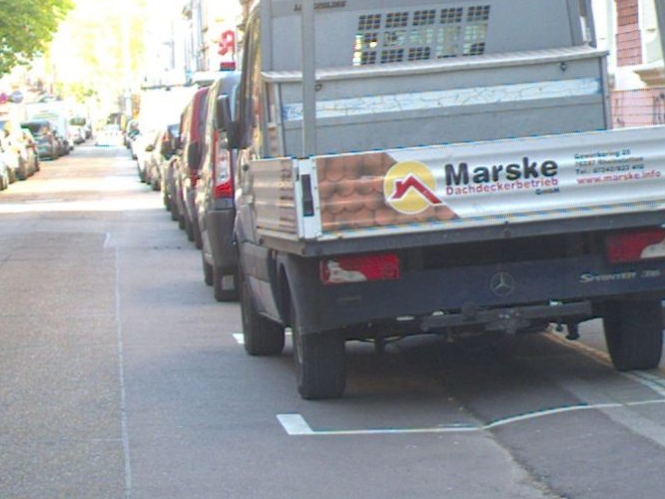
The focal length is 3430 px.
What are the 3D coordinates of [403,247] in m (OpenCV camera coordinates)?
(0.35, -0.01, 17.28)

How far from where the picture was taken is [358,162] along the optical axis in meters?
17.0

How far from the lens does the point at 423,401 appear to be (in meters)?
17.8

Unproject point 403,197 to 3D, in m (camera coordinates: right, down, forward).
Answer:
(0.35, -0.26, 17.04)

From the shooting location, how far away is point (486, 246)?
19.9 meters

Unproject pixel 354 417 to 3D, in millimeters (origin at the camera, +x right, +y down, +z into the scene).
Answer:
(109, 828, 17121)

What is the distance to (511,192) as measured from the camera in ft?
56.1

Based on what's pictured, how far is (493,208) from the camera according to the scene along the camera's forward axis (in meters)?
17.1

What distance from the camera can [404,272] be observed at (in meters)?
17.3

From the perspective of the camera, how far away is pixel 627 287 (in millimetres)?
17526

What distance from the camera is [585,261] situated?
17499 mm

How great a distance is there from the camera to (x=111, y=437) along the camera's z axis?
16238mm
